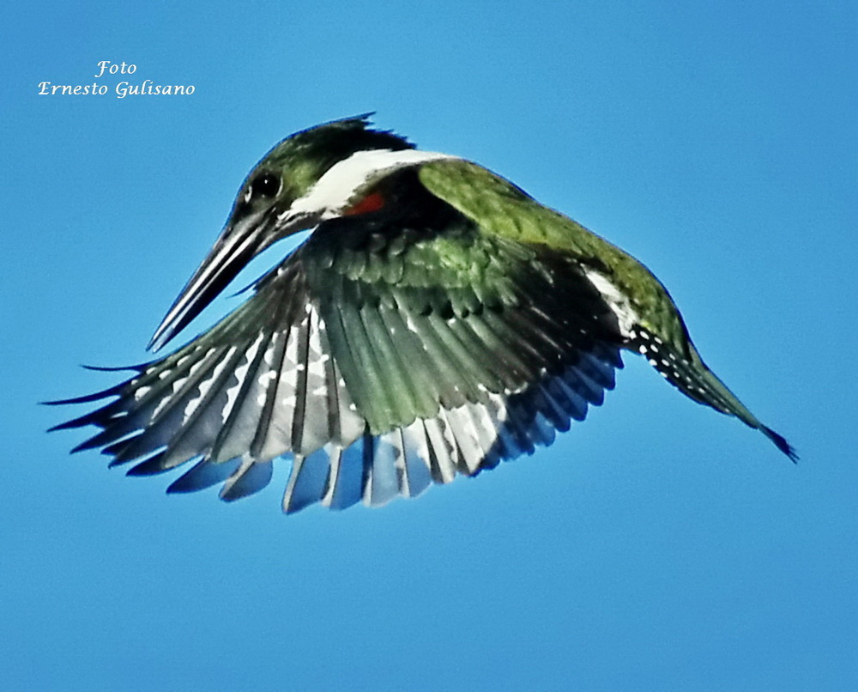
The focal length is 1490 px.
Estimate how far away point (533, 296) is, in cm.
55.1
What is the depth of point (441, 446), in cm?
55.6
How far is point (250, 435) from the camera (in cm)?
53.1
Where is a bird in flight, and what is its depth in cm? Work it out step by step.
Pixel: (392, 331)
Endpoints: (78, 398), (665, 290)
Size in the image = √((665 − 78)² + (398 − 290)²) = 597 px
Actual size ≈ 22.0 cm
Depth = focal length × actual size ÷ size in the image = 1490 × 22.0 ÷ 597 = 54.9 cm
